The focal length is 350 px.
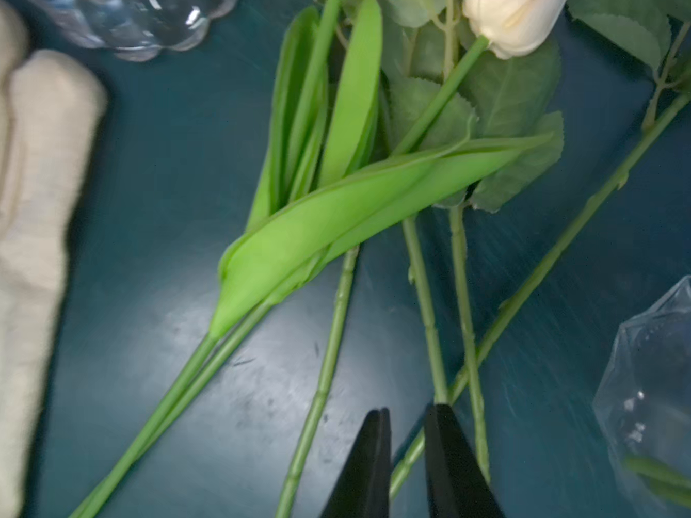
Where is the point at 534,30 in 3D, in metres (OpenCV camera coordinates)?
(0.068, -0.077, 0.111)

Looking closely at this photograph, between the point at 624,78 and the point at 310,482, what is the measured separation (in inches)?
8.68

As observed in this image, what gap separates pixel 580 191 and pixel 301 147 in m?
0.122

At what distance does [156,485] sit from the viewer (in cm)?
17.6

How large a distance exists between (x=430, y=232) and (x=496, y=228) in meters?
0.030

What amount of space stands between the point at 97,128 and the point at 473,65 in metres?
0.161

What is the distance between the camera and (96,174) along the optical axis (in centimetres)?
16.7

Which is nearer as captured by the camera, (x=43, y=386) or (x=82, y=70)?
(x=82, y=70)

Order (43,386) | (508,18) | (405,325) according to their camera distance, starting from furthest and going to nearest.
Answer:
(43,386) > (405,325) > (508,18)

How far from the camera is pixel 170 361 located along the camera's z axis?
17.0 centimetres

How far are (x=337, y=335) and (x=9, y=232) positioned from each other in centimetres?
13.8

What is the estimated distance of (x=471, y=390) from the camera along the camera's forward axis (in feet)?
0.495

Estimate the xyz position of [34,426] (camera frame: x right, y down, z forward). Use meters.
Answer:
(-0.132, 0.067, 0.180)

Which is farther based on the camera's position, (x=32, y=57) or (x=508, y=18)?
(x=32, y=57)

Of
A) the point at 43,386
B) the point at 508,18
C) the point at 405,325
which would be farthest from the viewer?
the point at 43,386

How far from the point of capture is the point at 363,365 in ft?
0.522

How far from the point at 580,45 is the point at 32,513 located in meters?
0.309

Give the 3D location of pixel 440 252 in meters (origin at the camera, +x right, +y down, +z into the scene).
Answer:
(0.043, -0.003, 0.150)

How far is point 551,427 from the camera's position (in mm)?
150

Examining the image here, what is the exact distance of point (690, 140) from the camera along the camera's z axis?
0.131 m

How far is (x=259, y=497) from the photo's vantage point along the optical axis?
170 mm

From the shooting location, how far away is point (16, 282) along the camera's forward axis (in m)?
0.167
